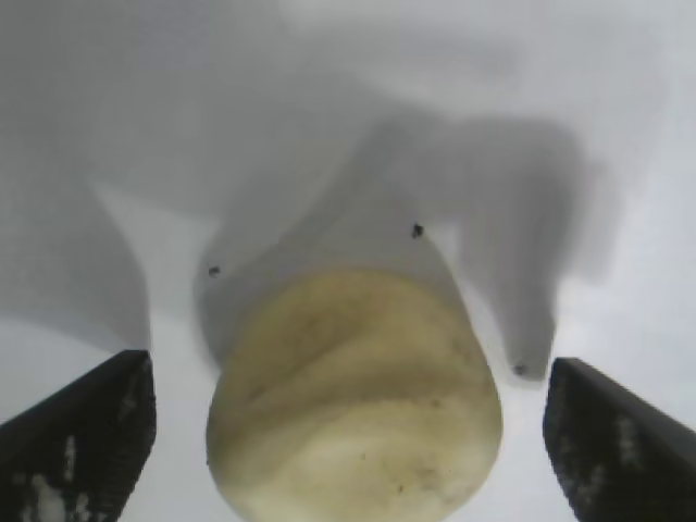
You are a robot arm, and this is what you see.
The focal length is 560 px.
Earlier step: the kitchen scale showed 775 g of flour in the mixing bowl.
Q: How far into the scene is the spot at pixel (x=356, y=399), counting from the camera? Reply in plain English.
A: Close to 10.0 cm.
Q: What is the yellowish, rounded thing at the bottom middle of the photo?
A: I can't tell for certain, but it is a smooth, rounded, pale yellow item that might be a piece of food.
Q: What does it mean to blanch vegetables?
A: Boil briefly, then cool in ice water
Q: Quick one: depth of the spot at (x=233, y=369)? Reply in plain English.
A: The camera is 11.5 cm from the spot at (x=233, y=369).
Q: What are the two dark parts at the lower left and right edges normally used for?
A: Gripping and picking things up
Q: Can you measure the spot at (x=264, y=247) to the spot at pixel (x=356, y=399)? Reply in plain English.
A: It comes to 4.2 cm.
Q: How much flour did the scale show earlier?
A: 775 g
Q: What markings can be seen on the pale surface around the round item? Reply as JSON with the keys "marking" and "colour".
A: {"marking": "small specks", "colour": "black"}
